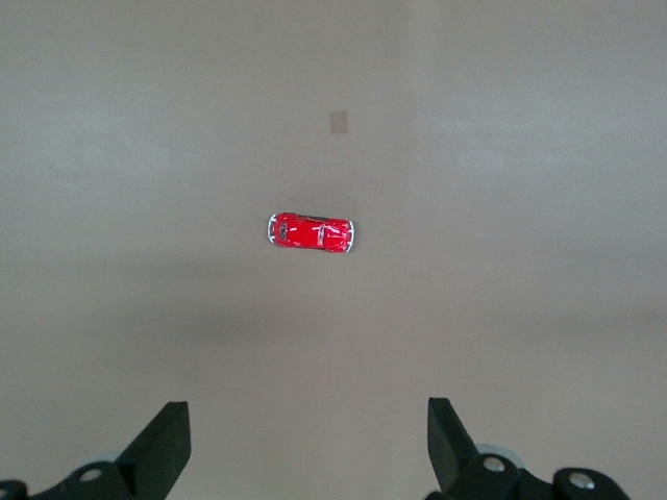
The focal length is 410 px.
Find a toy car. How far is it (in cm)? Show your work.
Position in the image: (311, 232)
Endpoints: (268, 228), (353, 237)
Size in pixels = sqrt((353 - 268)^2 + (237 - 228)^2) = 85 px
Real size: about 11.9 cm
Depth = focal length * real size / size in pixels = 410 * 11.9 / 85 = 57.4 cm
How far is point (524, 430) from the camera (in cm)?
59.8
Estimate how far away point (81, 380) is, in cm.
61.4
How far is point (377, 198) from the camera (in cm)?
55.6
